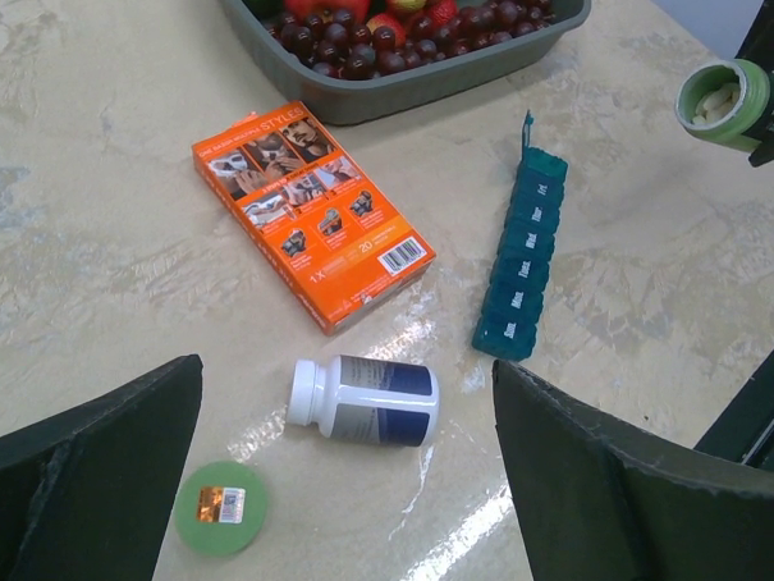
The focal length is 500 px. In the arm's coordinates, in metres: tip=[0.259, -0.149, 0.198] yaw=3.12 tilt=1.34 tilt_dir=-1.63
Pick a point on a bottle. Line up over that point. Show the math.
Bottle: at (362, 399)
Where the gripper would land: (306, 467)
Error right in the picture ≈ 0.027 m
Error up in the picture ≈ 0.031 m
Picture right, in the arm's axes = (cos(yaw), sin(yaw)) = (cos(3.12), sin(3.12)) = (-1.000, 0.022)
Picture up, in the arm's axes = (-sin(yaw), cos(yaw)) = (-0.022, -1.000)
Move = error right × picture right + error up × picture up = 0.027 × (-1.000, 0.022) + 0.031 × (-0.022, -1.000) = (-0.028, -0.030) m
Target = tip + move = (0.259, -0.149) + (-0.028, -0.030) = (0.231, -0.179) m
Length of the move = √((-0.028)² + (-0.030)²) = 0.041 m
Lined up before the move (within 0.02 m)? 0.041 ≥ 0.02, so no
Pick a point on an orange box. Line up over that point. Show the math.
Orange box: at (320, 220)
Where the gripper would land: (306, 467)
Error right in the picture ≈ -0.002 m
Error up in the picture ≈ 0.166 m
Picture right, in the arm's axes = (cos(yaw), sin(yaw)) = (cos(3.12), sin(3.12)) = (-1.000, 0.022)
Picture up, in the arm's axes = (-sin(yaw), cos(yaw)) = (-0.022, -1.000)
Move = error right × picture right + error up × picture up = -0.002 × (-1.000, 0.022) + 0.166 × (-0.022, -1.000) = (-0.002, -0.166) m
Target = tip + move = (0.259, -0.149) + (-0.002, -0.166) = (0.257, -0.315) m
Length of the move = √((-0.002)² + (-0.166)²) = 0.166 m
Lined up before the move (within 0.02 m)? 0.166 ≥ 0.02, so no
